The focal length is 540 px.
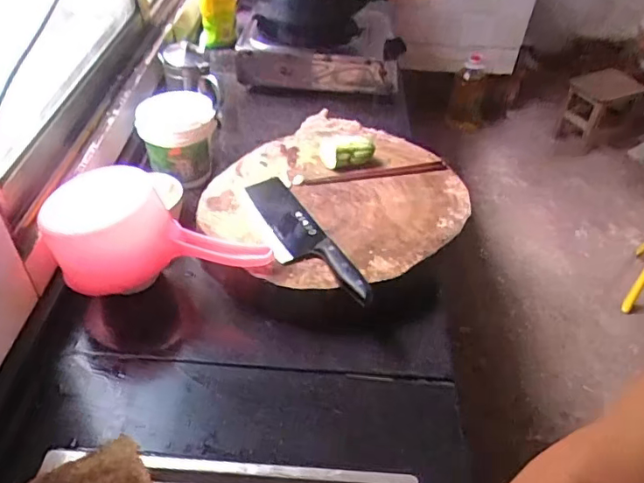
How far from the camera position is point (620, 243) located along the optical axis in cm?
195.2

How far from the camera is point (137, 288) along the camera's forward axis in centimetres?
72.6

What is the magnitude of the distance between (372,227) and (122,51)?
0.576m

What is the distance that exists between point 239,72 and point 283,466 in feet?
2.654

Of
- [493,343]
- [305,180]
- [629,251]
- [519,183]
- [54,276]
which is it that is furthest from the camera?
[519,183]

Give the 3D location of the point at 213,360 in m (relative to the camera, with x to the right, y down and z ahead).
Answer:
(-0.144, 0.157, 0.720)

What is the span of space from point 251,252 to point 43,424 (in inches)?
13.03

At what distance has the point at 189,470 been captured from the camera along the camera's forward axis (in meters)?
0.604

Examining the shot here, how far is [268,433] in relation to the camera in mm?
644

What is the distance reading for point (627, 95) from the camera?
6.914 ft

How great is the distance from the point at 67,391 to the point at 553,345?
1379 mm

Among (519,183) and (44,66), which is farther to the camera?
(519,183)

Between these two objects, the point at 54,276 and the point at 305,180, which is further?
the point at 305,180

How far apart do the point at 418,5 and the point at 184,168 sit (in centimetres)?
104.7

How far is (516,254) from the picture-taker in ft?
6.287

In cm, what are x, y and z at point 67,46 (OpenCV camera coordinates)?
(-54.0, -41.3, 114.3)

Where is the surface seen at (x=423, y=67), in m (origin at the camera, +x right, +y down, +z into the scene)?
(0.378, -0.652, 2.052)

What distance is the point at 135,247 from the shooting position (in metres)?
0.692

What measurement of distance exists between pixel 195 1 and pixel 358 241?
2.549 ft

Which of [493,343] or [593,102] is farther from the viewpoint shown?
[593,102]

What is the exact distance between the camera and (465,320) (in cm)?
164.2

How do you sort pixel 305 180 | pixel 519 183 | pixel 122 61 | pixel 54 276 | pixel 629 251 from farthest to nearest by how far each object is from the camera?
pixel 519 183, pixel 629 251, pixel 122 61, pixel 305 180, pixel 54 276

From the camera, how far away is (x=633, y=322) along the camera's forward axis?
5.583 ft
